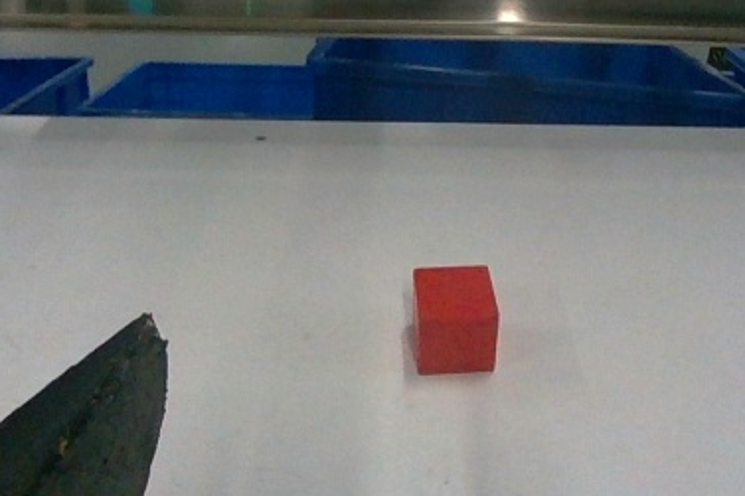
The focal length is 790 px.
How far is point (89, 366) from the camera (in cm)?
8.7
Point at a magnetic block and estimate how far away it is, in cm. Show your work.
Location: (453, 317)
Endpoints: (456, 265), (456, 374)
Size in the image = 374 - 265 = 109 px
Physical size: about 4.9 cm
Distance = focal length * physical size / size in the image = 790 * 4.9 / 109 = 35.5 cm
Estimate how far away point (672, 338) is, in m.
0.387
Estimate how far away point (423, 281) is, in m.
0.364
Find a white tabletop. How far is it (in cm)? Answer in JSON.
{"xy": [726, 275], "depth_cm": 43.5}
